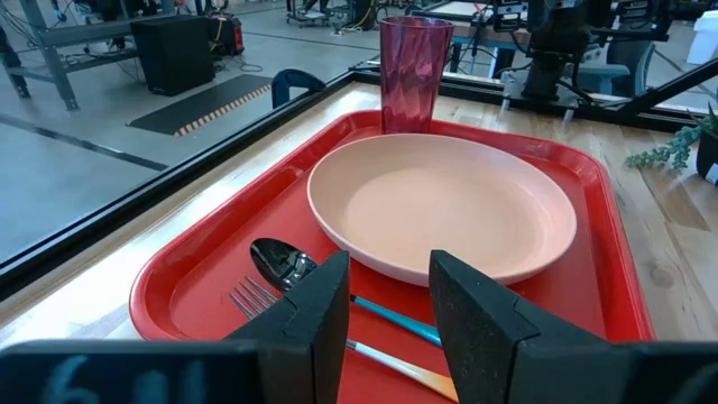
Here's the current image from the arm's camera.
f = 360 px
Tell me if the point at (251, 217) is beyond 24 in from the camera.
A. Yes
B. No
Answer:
B
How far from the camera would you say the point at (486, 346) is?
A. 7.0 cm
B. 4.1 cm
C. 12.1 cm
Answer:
A
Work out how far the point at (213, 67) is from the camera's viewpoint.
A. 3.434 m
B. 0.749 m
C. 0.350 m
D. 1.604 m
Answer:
A
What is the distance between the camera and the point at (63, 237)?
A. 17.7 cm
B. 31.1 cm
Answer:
B
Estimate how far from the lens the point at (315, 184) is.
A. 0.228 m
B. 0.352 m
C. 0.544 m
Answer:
B
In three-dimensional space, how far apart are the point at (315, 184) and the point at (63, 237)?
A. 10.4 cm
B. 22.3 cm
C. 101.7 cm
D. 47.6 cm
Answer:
B
